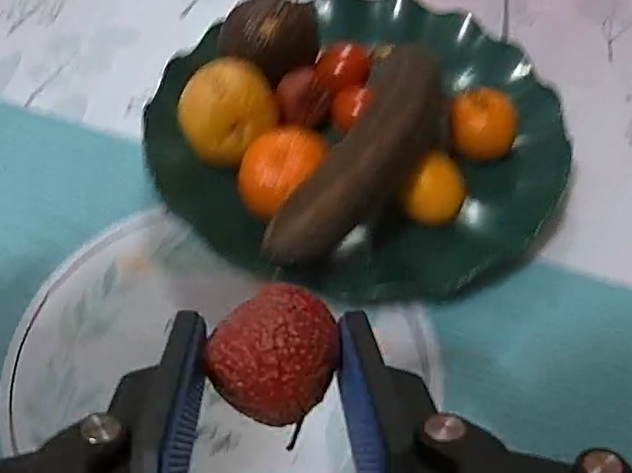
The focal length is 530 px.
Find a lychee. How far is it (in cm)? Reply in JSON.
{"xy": [273, 356], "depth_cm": 10.6}
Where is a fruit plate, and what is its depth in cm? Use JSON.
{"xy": [522, 234], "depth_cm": 22.8}
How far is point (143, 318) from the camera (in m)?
0.244
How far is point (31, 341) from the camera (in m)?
0.239
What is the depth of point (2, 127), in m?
0.347
